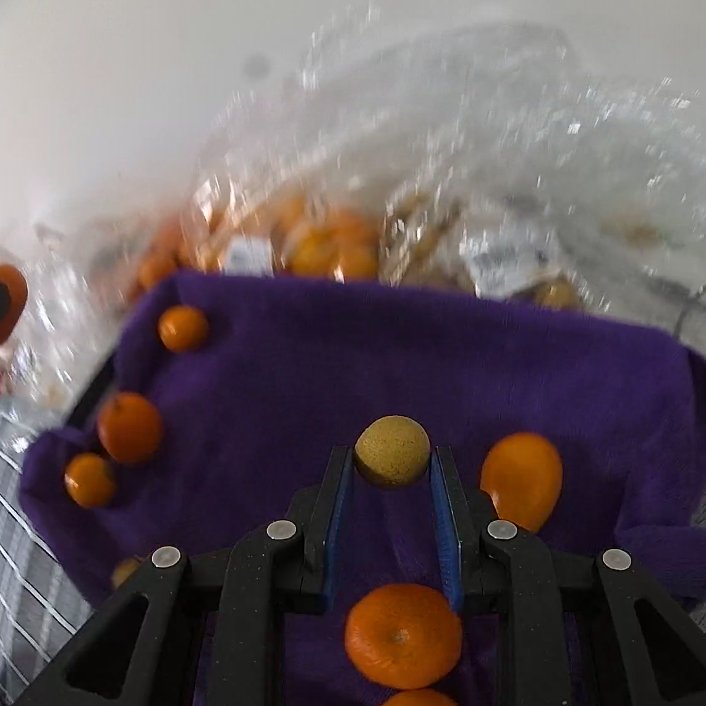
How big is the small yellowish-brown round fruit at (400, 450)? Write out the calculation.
True size: about 2.3 cm
Opposite edges: (354, 450), (431, 450)
Apparent size = 431 - 354 = 77 px
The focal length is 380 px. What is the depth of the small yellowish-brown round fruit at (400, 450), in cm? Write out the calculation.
Distance = focal length * true size / apparent size = 380 * 2.3 / 77 = 11.4 cm
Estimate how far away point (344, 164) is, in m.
0.243
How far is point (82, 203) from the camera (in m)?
0.370
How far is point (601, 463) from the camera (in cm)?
14.2
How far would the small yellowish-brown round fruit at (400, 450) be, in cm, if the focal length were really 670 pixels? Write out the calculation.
Distance = focal length * true size / apparent size = 670 * 2.3 / 77 = 20.0 cm
